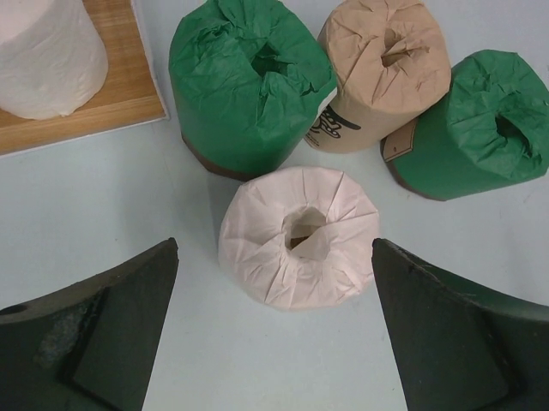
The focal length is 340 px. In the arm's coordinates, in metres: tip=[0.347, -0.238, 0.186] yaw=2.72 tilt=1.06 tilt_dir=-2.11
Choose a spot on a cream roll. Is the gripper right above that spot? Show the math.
Cream roll: at (47, 51)
Going straight down, the gripper lands at: (253, 253)
Gap right in the image ≈ -0.138 m
Gap up in the image ≈ 0.134 m
Image right, in the arm's axes = (cos(yaw), sin(yaw)) = (cos(2.72), sin(2.72)) = (-0.912, 0.409)
Image up, in the arm's axes = (-sin(yaw), cos(yaw)) = (-0.409, -0.912)
Move = gap right × image right + gap up × image up = -0.138 × (-0.912, 0.409) + 0.134 × (-0.409, -0.912) = (0.071, -0.179) m
Goal = tip + move = (0.347, -0.238) + (0.071, -0.179) = (0.418, -0.417) m
Length of the move = √(0.071² + (-0.179)²) = 0.193 m
Lined up (within 0.02 m)? 0.193 ≥ 0.02, so no
